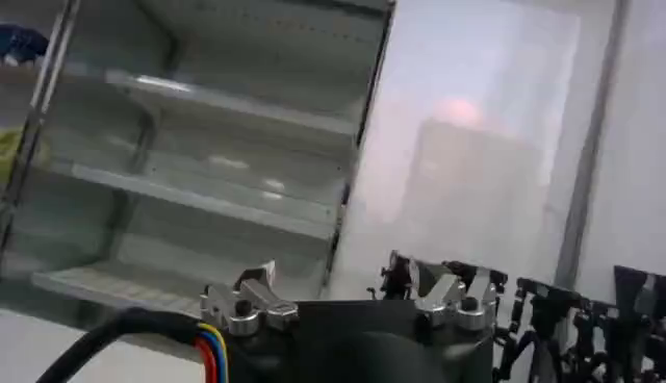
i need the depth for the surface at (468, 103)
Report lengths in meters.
About 1.683 meters from the camera.
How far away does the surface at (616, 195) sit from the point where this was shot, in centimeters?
About 165.0 centimeters from the camera.
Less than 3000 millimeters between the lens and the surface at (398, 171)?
yes
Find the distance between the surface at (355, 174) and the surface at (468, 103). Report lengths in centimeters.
I get 100.2 centimeters.
